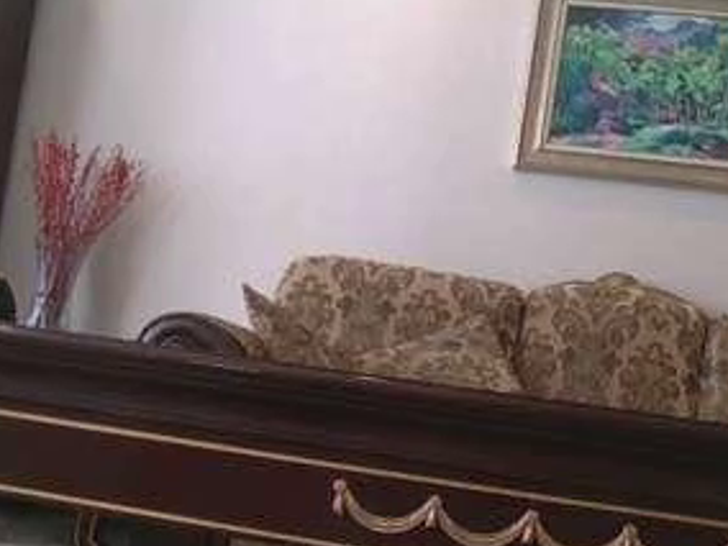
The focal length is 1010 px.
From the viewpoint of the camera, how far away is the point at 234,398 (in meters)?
1.177

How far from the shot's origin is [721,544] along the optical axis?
3.414ft

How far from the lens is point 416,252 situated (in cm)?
334.3

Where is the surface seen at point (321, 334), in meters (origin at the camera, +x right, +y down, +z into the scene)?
(-0.124, 0.187, 2.998)

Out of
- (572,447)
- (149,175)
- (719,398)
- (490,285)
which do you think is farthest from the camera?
(149,175)

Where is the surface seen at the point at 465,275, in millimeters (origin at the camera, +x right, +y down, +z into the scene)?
(331, 13, 3294)

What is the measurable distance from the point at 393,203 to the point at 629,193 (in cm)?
76.6

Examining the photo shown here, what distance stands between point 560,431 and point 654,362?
1841 millimetres

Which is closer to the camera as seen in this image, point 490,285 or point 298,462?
point 298,462

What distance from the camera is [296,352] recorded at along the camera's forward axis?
2531 mm

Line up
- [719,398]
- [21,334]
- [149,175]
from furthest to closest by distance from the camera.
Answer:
[149,175] > [719,398] > [21,334]

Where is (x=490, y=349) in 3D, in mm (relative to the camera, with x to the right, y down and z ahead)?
(360, 220, 2837)

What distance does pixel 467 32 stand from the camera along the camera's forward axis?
3.446 metres

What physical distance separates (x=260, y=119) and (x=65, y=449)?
2.439 m

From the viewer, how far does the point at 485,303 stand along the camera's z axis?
2958 millimetres

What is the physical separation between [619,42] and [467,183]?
2.168 feet

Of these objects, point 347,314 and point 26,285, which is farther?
point 26,285

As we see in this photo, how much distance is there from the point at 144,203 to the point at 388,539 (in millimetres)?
2643

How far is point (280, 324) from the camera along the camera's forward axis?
8.540 feet

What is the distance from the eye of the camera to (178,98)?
3634mm

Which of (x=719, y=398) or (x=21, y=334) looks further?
(x=719, y=398)

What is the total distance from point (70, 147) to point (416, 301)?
4.865ft

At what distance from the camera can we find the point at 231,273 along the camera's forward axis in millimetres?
3468
